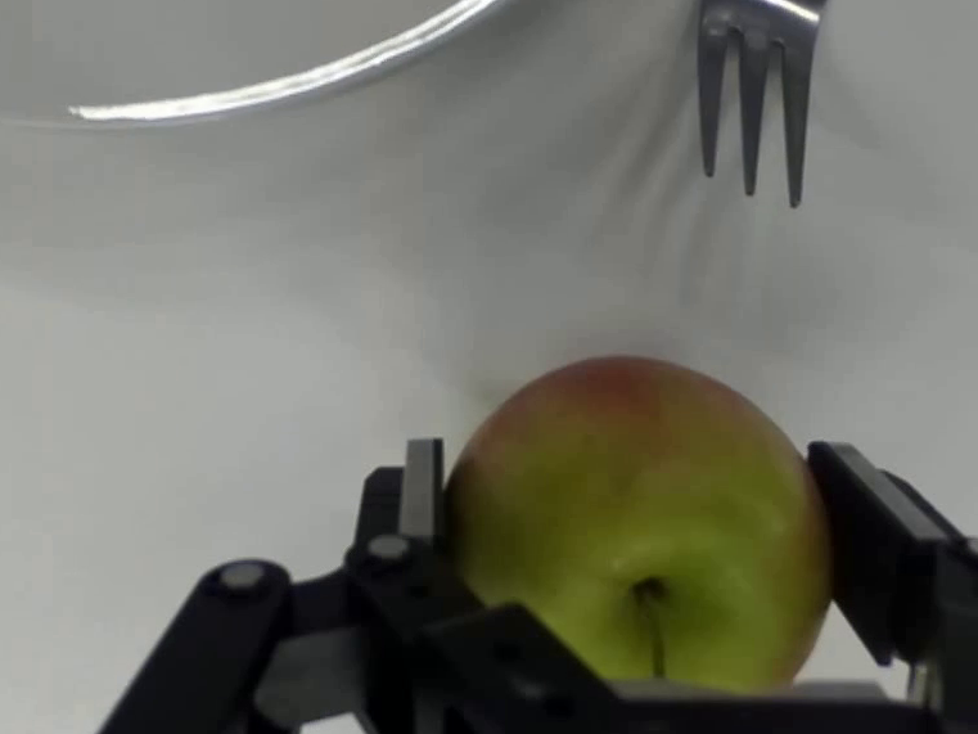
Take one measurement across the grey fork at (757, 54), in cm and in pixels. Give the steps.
Real size ~ 2.4 cm
Endpoints: (697, 45), (813, 63)
Size in pixels = sqrt((813 - 697)**2 + (63 - 45)**2) = 117 px
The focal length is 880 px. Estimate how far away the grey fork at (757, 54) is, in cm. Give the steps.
Depth = focal length * real size / size in pixels = 880 * 2.4 / 117 = 18.1 cm
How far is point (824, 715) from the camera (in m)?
0.086
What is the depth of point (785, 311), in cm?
19.0
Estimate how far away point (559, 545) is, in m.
0.137
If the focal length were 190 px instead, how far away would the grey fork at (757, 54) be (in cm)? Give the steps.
Depth = focal length * real size / size in pixels = 190 * 2.4 / 117 = 3.9 cm
